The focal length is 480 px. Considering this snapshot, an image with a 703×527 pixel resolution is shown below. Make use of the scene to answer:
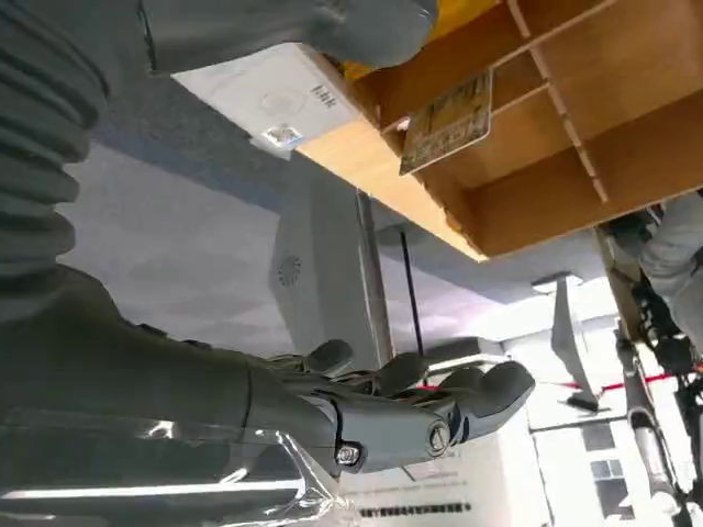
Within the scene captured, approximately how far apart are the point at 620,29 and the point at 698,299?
75.1cm

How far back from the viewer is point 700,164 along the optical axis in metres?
0.277

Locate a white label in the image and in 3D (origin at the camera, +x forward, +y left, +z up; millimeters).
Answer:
[276,99], at (333, 51, 113)

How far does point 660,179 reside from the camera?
0.951 feet

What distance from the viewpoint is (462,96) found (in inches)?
9.94

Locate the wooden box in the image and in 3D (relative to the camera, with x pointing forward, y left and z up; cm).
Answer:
[626,133], at (31.2, -19.0, 9.0)

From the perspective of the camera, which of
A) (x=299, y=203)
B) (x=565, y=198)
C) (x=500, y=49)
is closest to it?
(x=500, y=49)

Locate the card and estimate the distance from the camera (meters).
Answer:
(447,119), 0.251 meters

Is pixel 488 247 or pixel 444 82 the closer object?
pixel 444 82

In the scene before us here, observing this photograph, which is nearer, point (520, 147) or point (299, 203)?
point (520, 147)

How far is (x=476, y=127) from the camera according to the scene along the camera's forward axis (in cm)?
22.9

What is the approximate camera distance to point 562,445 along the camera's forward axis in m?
5.442

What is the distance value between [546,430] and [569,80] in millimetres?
6141

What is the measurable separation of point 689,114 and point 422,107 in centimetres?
17.8

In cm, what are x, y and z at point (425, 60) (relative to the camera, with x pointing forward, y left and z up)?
(28.2, -4.5, 12.1)

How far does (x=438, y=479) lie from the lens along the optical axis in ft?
17.078

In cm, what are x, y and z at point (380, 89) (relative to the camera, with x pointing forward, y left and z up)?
(30.0, -1.9, 11.0)

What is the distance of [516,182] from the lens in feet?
1.179

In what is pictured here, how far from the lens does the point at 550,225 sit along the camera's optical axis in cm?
33.1

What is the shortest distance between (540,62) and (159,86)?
51.94 inches
